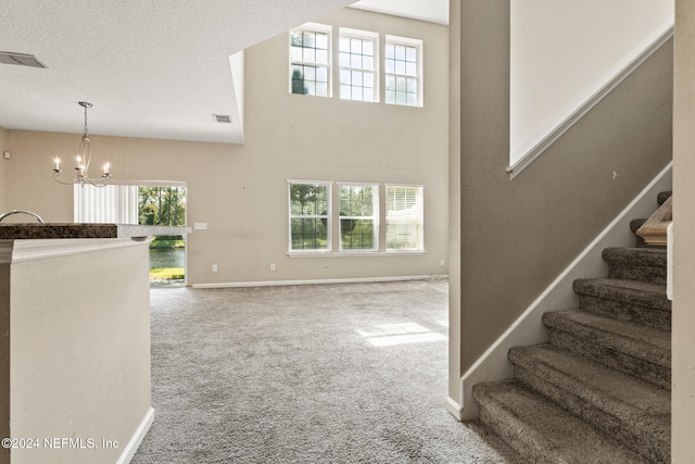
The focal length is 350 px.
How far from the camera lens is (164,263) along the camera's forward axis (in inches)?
340

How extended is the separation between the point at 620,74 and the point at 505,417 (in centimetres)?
211

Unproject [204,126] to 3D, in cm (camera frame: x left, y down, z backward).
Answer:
(220, -162, -542)

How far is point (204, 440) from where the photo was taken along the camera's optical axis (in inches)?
69.2

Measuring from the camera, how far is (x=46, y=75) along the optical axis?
11.6ft

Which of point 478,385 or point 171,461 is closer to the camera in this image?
point 171,461

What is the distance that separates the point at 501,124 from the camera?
199cm

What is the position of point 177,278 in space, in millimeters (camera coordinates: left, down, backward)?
(4333, 1191, -8969)

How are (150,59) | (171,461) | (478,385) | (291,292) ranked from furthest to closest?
(291,292), (150,59), (478,385), (171,461)

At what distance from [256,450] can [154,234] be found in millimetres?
1148

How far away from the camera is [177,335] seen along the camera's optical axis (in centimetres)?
354

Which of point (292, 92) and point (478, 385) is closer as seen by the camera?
point (478, 385)

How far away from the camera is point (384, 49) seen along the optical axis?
7410 millimetres

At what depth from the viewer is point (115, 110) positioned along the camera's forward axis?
4.66 meters

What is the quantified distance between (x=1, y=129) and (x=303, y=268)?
210 inches

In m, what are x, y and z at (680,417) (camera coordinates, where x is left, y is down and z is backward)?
(-0.75, 0.42, -0.79)

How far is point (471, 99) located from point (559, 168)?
69 cm

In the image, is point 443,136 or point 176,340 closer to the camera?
point 176,340

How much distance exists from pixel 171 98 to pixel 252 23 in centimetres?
210

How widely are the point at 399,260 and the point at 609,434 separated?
235 inches

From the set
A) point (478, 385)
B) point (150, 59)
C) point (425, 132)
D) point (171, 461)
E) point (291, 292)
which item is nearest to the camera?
point (171, 461)

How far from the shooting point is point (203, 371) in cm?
262

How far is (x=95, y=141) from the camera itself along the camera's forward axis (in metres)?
5.94
